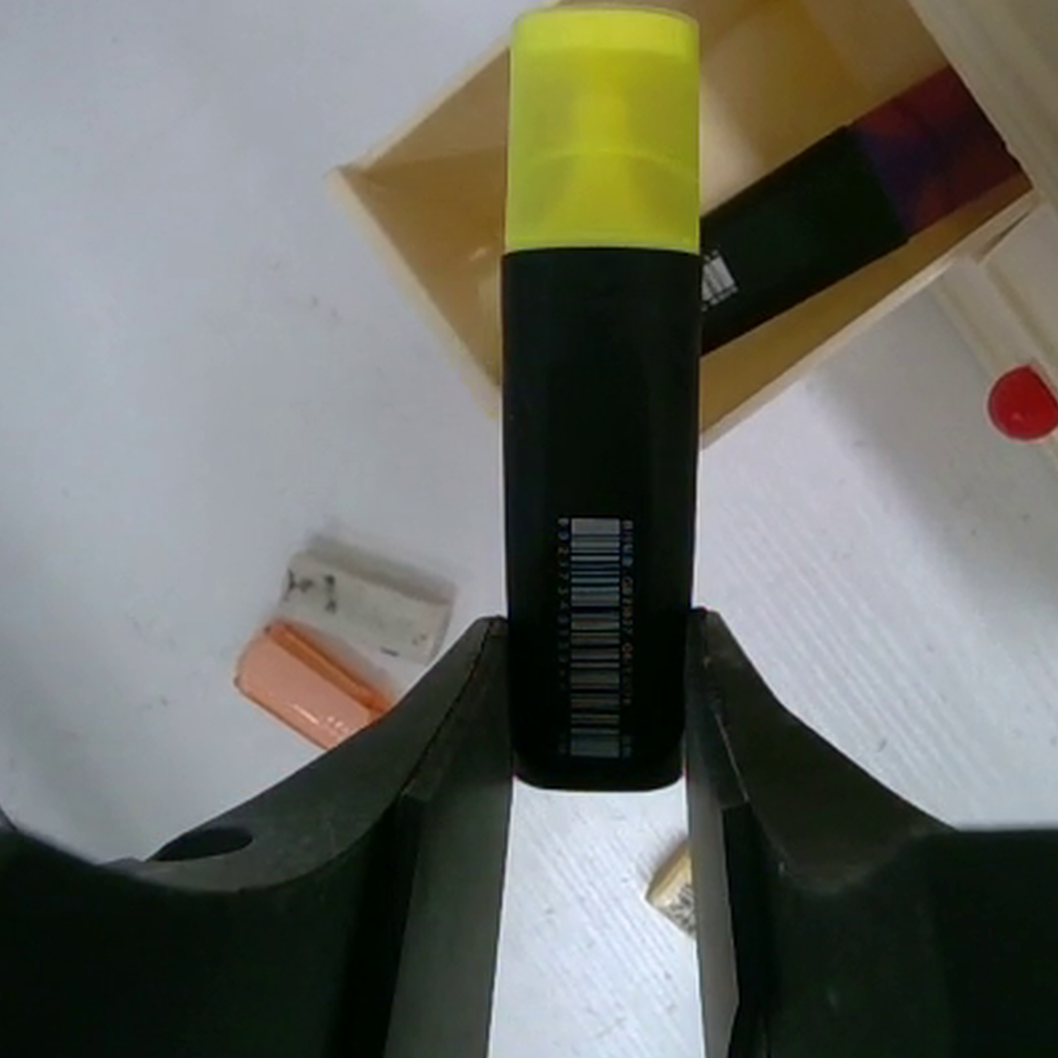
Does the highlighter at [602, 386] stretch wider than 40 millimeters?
No.
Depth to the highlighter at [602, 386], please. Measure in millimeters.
137
